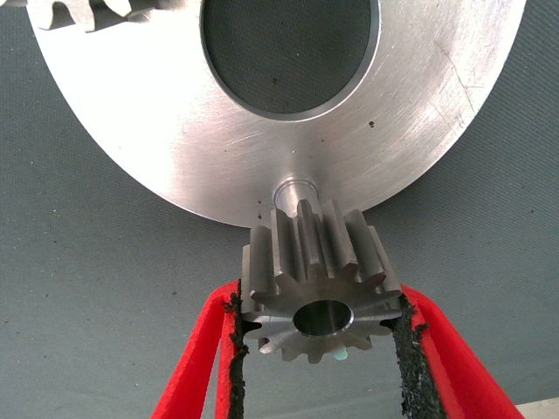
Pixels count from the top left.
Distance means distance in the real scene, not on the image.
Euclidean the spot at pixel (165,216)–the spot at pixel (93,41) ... 0.062m
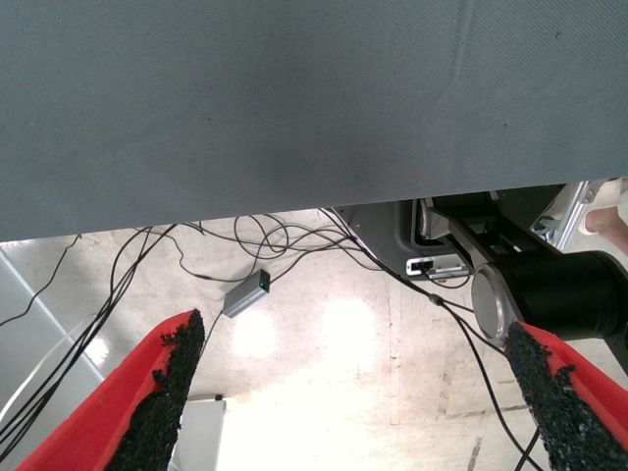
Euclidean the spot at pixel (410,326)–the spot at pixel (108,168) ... 1.676m
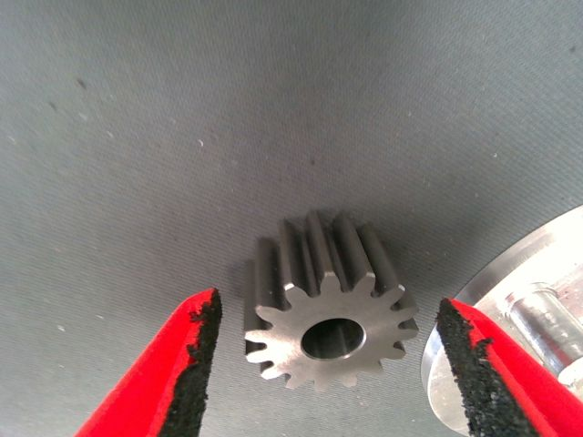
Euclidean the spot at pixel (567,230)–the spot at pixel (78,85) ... 0.128m
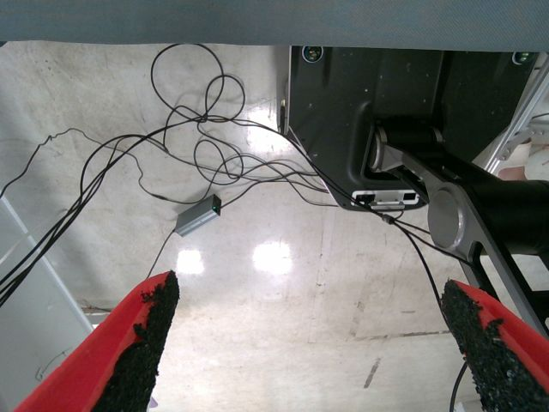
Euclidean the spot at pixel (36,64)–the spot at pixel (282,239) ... 1.146m
